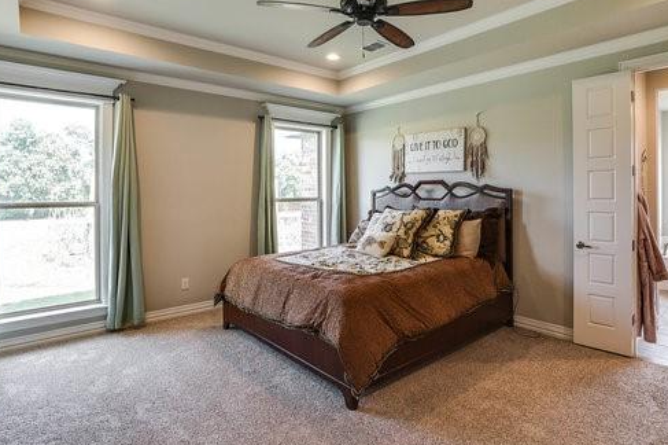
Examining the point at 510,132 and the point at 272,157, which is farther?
the point at 272,157

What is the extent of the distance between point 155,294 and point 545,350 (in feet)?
12.3

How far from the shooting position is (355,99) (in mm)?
5051

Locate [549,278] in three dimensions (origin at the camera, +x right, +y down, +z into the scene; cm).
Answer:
(203, 52, 364)

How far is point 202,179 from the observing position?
446 centimetres

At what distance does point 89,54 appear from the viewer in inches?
137

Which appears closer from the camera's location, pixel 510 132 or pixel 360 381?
pixel 360 381

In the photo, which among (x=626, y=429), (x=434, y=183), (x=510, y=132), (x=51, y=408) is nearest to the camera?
(x=626, y=429)

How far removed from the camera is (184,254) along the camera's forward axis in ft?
14.4

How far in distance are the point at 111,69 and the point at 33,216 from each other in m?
1.52

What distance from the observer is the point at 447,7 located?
2199mm

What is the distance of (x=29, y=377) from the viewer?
9.94ft

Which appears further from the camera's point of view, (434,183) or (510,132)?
(434,183)

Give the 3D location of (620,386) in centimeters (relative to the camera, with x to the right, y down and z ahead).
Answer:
(195, 111, 263)

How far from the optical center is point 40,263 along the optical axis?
377 cm

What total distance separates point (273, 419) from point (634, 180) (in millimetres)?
3146

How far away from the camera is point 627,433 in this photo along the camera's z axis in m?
2.14

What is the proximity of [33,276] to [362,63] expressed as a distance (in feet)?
12.7

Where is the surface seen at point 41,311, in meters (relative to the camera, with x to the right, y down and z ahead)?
(-2.61, 0.78, 3.74)

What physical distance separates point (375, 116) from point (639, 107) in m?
2.97

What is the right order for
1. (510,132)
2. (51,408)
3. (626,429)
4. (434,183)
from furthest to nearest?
1. (434,183)
2. (510,132)
3. (51,408)
4. (626,429)

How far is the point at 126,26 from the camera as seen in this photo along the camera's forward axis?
3.44 metres

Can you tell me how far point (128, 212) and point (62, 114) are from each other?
3.51ft
